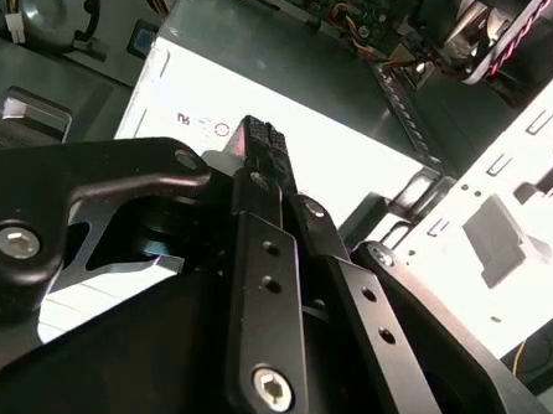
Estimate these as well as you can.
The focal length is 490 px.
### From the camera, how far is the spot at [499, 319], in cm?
~53.1 centimeters.

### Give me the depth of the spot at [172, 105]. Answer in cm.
~20.3 centimeters.

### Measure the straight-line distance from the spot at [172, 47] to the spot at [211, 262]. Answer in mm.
~118 millimeters.

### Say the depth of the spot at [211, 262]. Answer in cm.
~10.1 centimeters.

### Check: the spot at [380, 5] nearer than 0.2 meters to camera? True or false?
False.

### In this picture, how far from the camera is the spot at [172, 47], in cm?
~18.9 centimeters.

